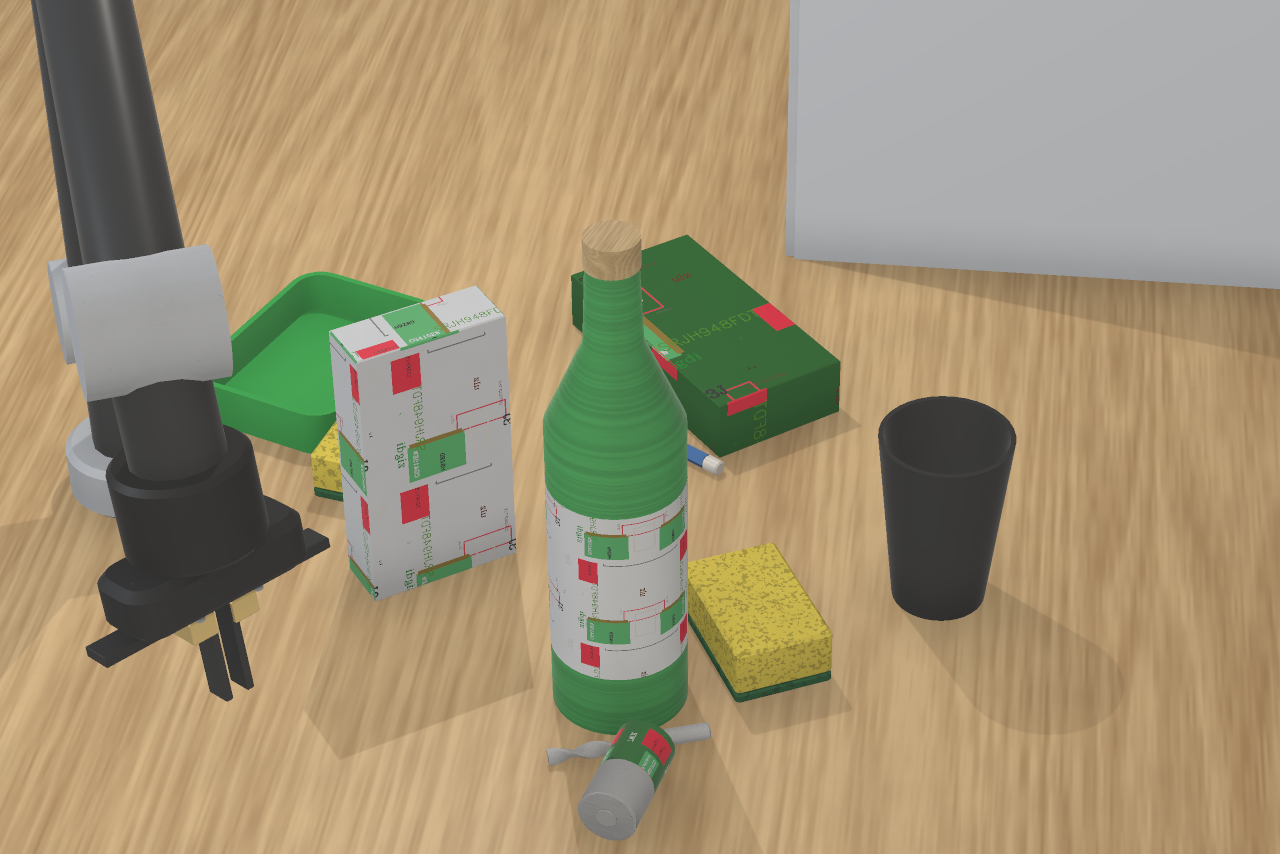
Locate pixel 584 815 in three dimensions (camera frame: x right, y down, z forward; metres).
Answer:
(-0.029, 0.205, 1.607)

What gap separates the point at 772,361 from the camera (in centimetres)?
189.7

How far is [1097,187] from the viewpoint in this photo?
200.1 cm

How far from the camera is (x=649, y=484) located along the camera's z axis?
5.189 feet

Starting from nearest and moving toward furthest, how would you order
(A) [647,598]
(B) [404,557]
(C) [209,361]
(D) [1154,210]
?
(C) [209,361] → (A) [647,598] → (B) [404,557] → (D) [1154,210]

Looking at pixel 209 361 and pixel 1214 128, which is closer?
pixel 209 361

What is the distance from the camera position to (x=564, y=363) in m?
1.968

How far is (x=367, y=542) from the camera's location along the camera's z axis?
175.3 centimetres

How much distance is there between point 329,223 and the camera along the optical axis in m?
2.108

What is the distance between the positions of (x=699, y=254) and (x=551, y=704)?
0.410 meters

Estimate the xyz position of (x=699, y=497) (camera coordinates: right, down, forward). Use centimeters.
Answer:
(3.6, 4.3, 185.1)

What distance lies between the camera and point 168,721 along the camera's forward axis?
169.2 centimetres

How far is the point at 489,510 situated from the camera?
1780mm

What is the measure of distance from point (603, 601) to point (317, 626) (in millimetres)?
215

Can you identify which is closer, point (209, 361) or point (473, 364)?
point (209, 361)

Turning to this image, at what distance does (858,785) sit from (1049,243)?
523 millimetres

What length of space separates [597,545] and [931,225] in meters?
0.523
